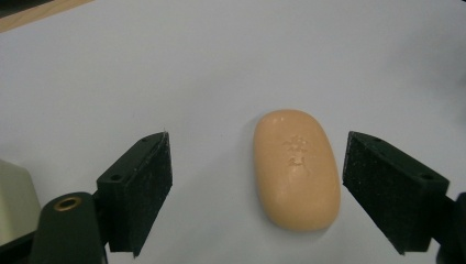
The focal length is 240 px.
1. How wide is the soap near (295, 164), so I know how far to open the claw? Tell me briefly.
Approximately 5.6 centimeters.
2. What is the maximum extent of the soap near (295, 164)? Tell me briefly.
My estimate is 8.6 centimeters.
